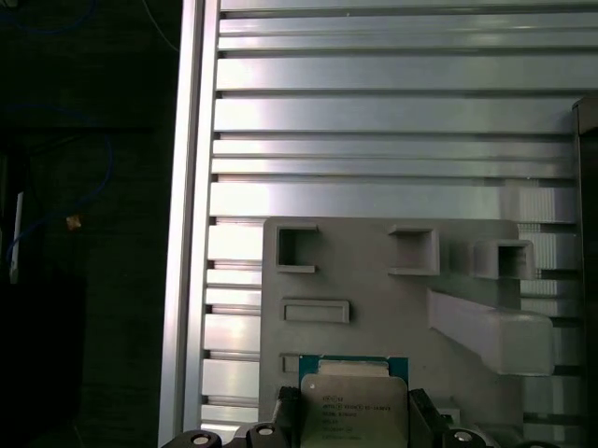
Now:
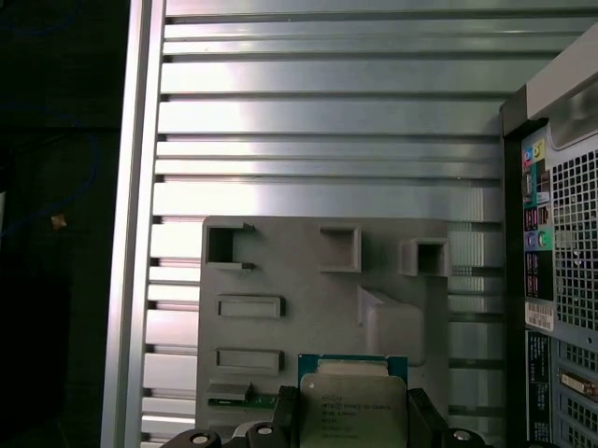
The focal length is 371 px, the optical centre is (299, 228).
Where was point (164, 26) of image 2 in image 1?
[219, 21]
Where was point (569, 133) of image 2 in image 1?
out of view
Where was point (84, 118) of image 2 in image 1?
[99, 117]
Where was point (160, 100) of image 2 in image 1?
[215, 97]
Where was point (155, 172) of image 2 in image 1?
[211, 171]
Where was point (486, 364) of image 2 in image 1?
[561, 370]
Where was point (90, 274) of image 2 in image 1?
[106, 276]
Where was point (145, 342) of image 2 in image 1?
[203, 347]
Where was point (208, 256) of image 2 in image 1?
[278, 258]
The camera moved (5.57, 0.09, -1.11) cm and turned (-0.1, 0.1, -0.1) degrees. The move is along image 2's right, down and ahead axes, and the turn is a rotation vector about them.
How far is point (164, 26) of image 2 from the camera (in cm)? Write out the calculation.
Same point in image 1: (219, 21)
Lens distortion: small
Corrected for the turn = (219, 21) rotated by (0.1, -0.1, 0.1) degrees = (219, 20)
Disparity in x = 219 − 164 = 55 px
Pixels from centre = 219 − 299 = -80 px
Depth = (focal length × move right − pixels from centre × move ahead) / disparity = (371 × 5.57 − (-80) × (-1.11)) / 55 = (2066.47 − 88.8) / 55 = 1977.67 / 55 = 36.0 cm
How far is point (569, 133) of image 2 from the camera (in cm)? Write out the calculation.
Same point in image 1: out of view, so can't triangulate
Estimated depth ≈ 25.2 cm
